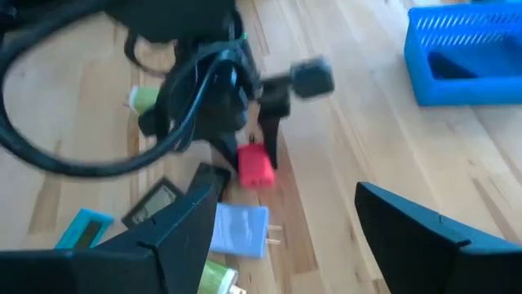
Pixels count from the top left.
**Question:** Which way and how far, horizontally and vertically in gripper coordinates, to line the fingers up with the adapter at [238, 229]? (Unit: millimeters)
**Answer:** It's 37 millimeters to the left and 104 millimeters down in the gripper's frame.

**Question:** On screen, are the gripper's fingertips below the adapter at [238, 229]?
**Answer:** No.

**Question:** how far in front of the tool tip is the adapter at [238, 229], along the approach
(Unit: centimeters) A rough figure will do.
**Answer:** It's 11 centimeters.

